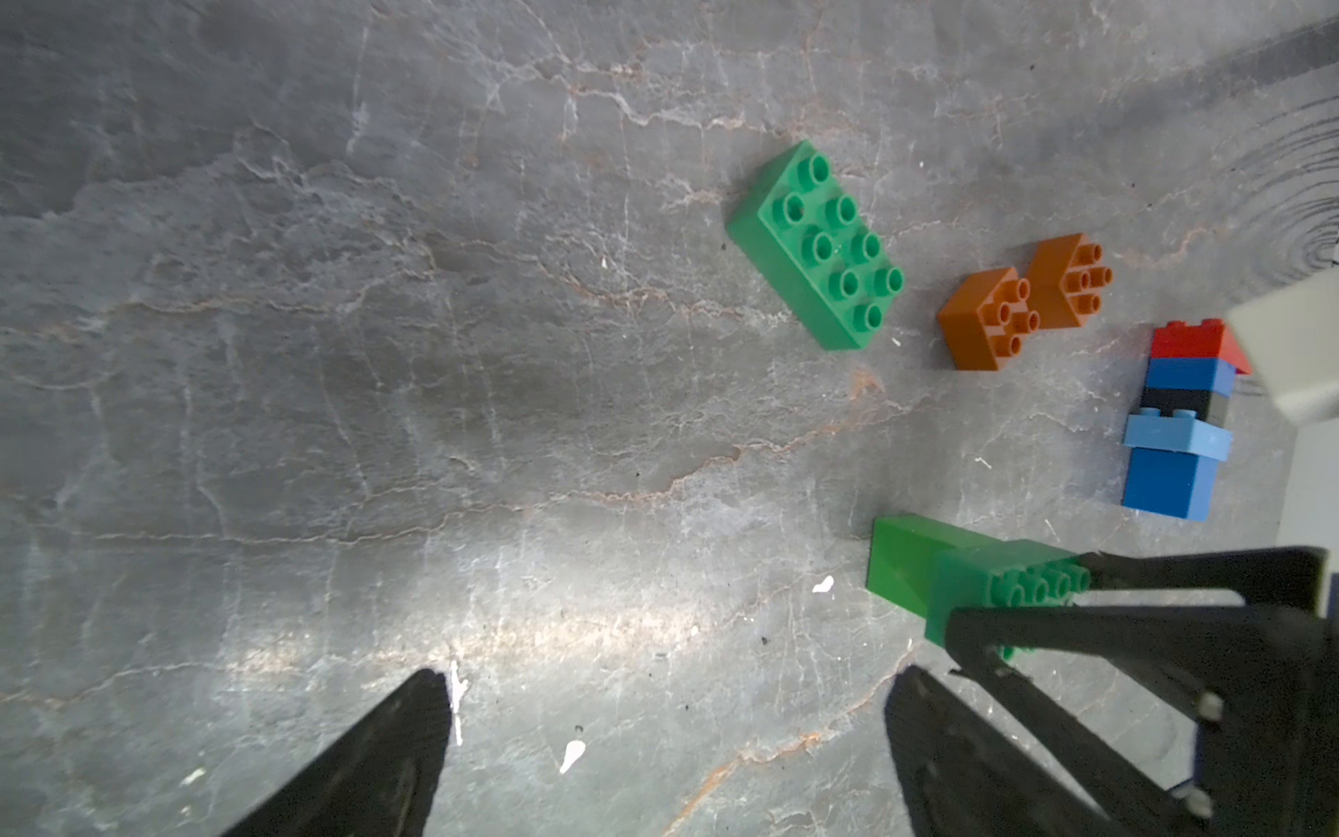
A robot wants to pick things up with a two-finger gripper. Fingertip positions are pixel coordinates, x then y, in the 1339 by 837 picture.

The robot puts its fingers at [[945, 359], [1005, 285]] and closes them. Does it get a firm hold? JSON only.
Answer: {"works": true}

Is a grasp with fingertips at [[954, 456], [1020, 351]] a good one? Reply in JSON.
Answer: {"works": false, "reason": "misses"}

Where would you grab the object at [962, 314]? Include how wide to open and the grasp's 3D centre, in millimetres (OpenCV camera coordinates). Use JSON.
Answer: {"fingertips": [[928, 354], [1001, 244]], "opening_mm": 69, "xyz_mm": [139, -54, 215]}

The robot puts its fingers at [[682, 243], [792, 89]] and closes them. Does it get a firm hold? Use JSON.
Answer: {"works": false, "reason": "slips"}

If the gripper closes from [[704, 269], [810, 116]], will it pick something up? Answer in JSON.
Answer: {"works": true}

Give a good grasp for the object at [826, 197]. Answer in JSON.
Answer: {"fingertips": [[750, 328], [858, 191]]}

